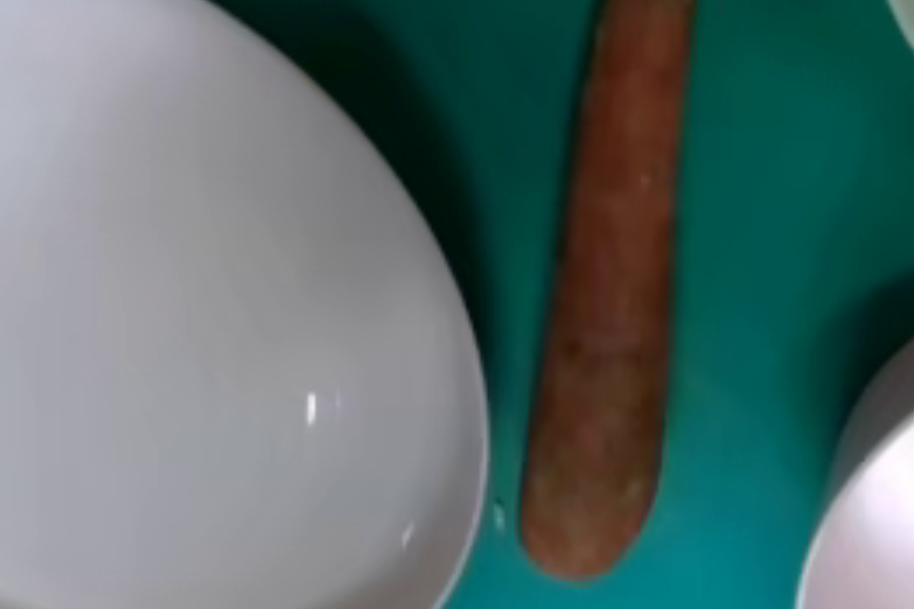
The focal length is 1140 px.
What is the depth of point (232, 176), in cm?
22.3
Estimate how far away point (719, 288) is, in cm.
22.5
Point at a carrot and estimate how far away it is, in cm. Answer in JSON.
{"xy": [604, 383], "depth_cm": 21.2}
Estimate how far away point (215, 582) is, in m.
0.277
